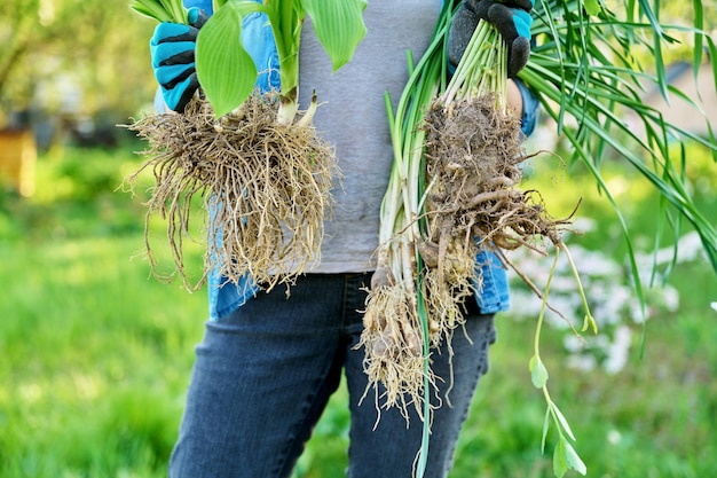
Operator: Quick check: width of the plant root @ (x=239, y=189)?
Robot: 0.21m
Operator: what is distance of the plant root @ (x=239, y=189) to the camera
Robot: 1.30m
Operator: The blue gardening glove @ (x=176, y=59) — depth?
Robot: 1.31m
